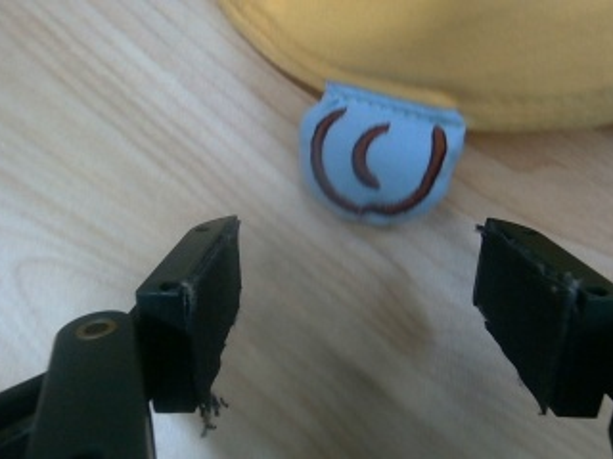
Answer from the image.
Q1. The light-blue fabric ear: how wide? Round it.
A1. Roughly 4 cm

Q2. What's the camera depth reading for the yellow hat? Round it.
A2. Roughly 10 cm

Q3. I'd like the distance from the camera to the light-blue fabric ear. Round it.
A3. Roughly 11 cm

